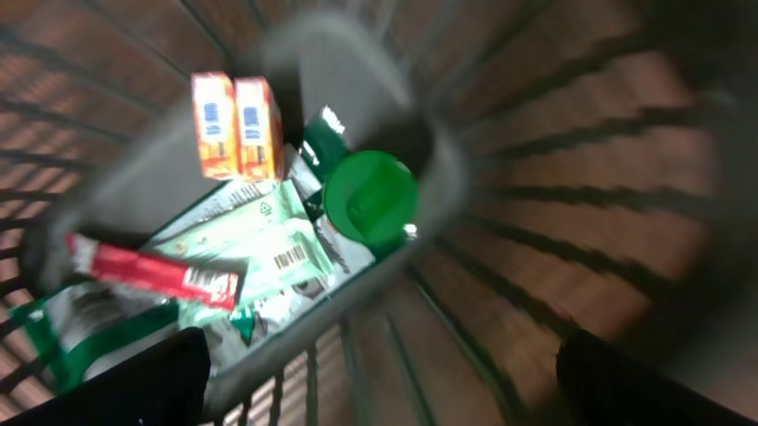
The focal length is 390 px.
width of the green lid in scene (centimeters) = 7
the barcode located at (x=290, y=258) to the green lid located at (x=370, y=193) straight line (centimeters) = 10
